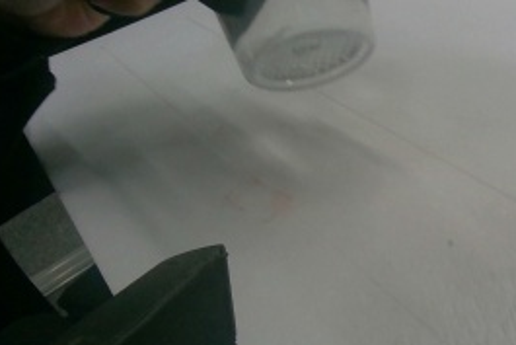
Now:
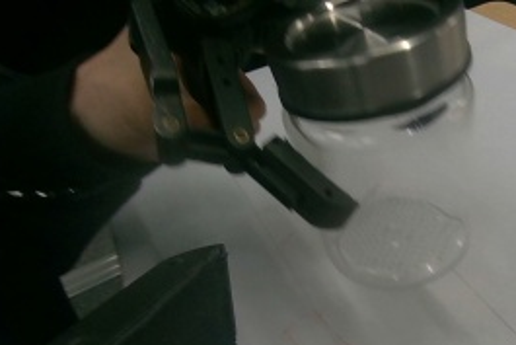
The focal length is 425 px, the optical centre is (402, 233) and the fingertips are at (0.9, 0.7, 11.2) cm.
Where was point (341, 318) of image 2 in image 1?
[279, 177]
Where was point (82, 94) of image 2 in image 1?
out of view
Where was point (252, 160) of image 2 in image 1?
out of view
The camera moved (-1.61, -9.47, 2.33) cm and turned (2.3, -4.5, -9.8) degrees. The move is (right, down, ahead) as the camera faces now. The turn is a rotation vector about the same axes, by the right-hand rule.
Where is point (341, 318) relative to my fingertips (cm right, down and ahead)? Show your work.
In image 1: (279, 177)
Lens distortion: small
With the camera's turn undone = (279, 177) rotated by (-2.3, 4.5, 9.8) degrees = (324, 178)
Disparity in y = 178 - 318 = -140 px
Pixels from centre = 178 - 233 = -55 px
Depth = (focal length * move down - pixels from centre * move ahead) / disparity = (425 * (-9.47) - (-55) * 2.33) / (-140) = (-4024.75 - (-128.15)) / (-140) = -3896.6 / (-140) = 27.8 cm
Right of the camera = (x - centre x) * depth / focal length = (341 - 402) * 27.8 / 425 = -4.0 cm
Down from the camera = (y - centre y) * depth / focal length = (318 - 233) * 27.8 / 425 = 5.6 cm
From the fingertips = (right, down, depth) - fingertips = (-4.0, 5.6, 27.8) - (0.9, 0.7, 11.2) = (-4.9, 4.9, 16.6) cm
Between the fingers? no
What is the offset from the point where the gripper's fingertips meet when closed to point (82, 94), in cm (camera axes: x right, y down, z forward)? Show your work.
In image 1: out of view, so can't triangulate
Depth: about 20.6 cm
Right of the camera: about -15.7 cm
Down from the camera: about -6.8 cm
From the fingertips = (right, down, depth) - fingertips = (-15.7, -6.8, 20.6) - (0.9, 0.7, 11.2) = (-16.6, -7.5, 9.4) cm
Between the fingers? no
